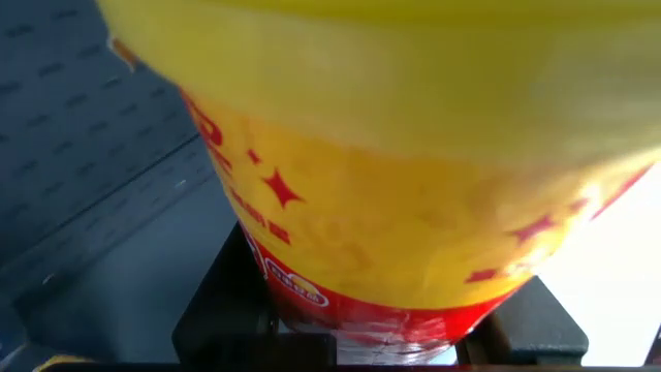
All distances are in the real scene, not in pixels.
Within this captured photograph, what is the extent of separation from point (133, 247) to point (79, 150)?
109mm

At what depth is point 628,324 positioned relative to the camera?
422 millimetres

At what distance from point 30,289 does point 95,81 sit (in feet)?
0.59

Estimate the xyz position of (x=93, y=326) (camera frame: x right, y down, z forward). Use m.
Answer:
(-0.188, 0.107, 0.266)

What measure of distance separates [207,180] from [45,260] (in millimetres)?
144

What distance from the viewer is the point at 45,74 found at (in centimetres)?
19.3

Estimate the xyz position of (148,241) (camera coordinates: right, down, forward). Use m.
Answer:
(-0.168, 0.047, 0.312)

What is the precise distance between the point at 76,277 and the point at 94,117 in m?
0.14

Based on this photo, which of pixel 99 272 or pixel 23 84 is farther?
pixel 99 272

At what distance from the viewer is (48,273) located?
0.27m

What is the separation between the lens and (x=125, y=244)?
12.09 inches

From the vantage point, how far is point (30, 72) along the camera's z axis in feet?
0.62

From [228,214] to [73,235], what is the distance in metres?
0.12

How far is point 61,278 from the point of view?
277mm

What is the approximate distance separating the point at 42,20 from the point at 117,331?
22.1 cm

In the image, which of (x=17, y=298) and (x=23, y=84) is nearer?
(x=23, y=84)

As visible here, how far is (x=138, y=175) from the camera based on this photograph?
0.28 metres

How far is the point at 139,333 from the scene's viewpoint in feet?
0.88

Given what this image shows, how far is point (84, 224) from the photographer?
27.1cm

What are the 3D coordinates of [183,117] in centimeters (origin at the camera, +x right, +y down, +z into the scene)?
(-12.2, -6.1, 28.0)
